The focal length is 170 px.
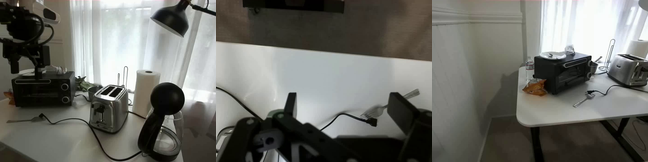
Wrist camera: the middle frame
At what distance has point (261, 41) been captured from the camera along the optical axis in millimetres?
1191

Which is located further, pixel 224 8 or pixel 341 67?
pixel 224 8

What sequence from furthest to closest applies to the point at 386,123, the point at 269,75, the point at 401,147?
1. the point at 386,123
2. the point at 269,75
3. the point at 401,147

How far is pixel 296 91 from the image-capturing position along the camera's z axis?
1.636 ft

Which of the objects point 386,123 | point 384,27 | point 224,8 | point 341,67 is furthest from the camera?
point 384,27

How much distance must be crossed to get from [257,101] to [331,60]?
246mm

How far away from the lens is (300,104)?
511 millimetres

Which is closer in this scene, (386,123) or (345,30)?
(386,123)

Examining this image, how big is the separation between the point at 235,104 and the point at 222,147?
12.3 centimetres

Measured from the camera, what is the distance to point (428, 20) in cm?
137.3

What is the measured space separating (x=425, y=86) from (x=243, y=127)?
1.975ft

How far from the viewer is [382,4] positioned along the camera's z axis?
1279 millimetres

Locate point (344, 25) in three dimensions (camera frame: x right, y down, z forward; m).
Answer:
(0.149, -0.406, 1.268)

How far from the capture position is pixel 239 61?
1.474 feet

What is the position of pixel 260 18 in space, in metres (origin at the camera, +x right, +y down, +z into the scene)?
(-0.440, -0.440, 1.154)

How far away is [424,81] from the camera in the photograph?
0.566 meters

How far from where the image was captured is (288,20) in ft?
3.902

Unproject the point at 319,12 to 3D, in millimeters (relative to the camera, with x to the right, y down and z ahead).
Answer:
(-31, -485, 1216)

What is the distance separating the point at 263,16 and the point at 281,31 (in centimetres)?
15.3

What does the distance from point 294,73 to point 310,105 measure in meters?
0.110

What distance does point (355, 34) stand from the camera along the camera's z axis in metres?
1.298

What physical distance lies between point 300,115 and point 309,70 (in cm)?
14.3
